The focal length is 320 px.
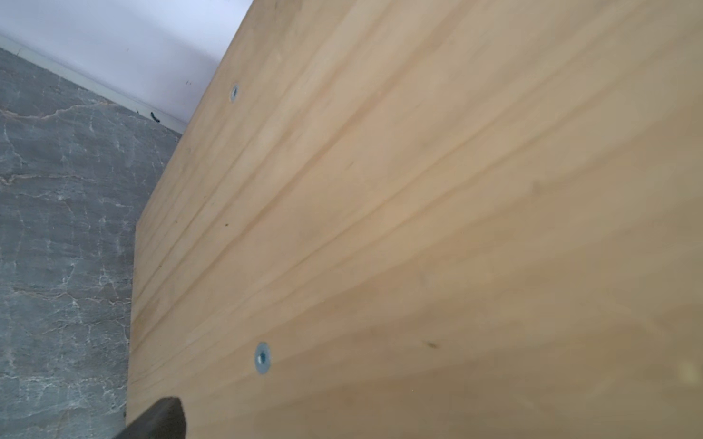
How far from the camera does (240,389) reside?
0.12 meters

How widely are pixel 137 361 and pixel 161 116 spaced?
280mm

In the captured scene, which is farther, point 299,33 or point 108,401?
point 108,401

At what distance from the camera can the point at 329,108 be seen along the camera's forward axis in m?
0.11

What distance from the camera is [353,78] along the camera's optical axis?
4.09 inches

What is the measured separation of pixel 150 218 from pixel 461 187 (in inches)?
10.87

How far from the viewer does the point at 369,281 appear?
0.280ft

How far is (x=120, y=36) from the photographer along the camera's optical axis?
0.33m

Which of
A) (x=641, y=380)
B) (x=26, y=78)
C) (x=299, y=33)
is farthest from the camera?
(x=26, y=78)

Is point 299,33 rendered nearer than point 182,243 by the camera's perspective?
Yes

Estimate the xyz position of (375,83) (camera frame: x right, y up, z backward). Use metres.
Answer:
(0.007, 0.037, -0.096)

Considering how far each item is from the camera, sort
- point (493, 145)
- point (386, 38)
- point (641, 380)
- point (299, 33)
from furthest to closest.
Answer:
point (299, 33) > point (386, 38) > point (493, 145) > point (641, 380)

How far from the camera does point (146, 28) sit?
33.0cm

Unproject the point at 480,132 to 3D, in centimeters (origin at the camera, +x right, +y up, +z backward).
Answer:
(2.8, 1.7, -7.2)

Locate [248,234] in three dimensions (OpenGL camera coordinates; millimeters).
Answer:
(-45, -6, -137)

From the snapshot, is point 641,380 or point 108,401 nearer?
point 641,380

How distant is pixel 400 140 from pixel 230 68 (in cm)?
13.9

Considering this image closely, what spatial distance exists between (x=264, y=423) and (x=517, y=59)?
0.12 metres

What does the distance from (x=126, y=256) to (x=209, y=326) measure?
0.19m

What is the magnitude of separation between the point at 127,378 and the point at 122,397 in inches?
0.52

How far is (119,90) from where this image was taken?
1.174ft

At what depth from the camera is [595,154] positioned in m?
0.06

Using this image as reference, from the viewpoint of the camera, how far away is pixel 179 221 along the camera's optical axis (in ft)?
0.68
